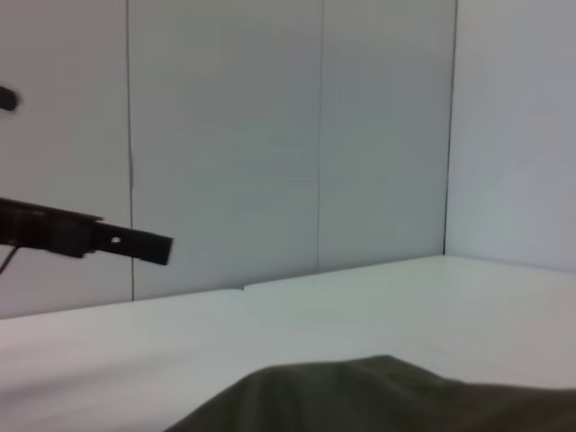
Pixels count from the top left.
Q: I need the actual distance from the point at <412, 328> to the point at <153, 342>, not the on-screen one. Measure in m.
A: It comes to 0.324 m.
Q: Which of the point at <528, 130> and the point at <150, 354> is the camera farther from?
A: The point at <528, 130> is deeper.
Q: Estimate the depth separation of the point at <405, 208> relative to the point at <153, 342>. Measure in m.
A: About 0.577 m.
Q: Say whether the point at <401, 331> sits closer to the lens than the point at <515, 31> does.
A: Yes
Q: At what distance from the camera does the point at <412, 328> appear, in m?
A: I'd estimate 0.704 m.
